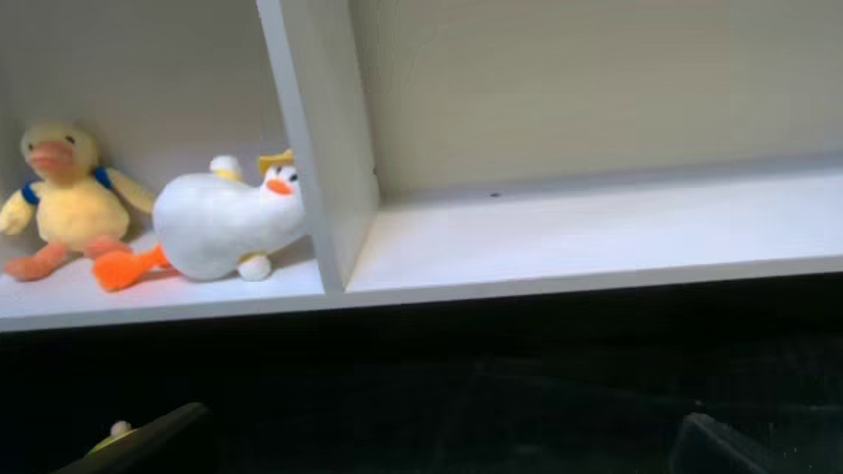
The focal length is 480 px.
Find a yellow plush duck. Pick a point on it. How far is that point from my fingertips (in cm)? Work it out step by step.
Where the fingertips would meet: pixel (446, 416), depth ≈ 9.9 cm
Yellow plush duck: pixel (74, 198), depth ≈ 39.9 cm
Ahead = object depth - fingertip depth = 39.9 - 9.9 = 30.0 cm
Right of the fingertips ≈ -31.1 cm
Down from the fingertips ≈ -8.9 cm
Distance = √(ahead² + right² + down²) = √(30.0² + (-31.1)² + (-8.9)²) = 44.1 cm
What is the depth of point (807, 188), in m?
0.395
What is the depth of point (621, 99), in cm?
44.4
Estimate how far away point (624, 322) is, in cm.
39.4
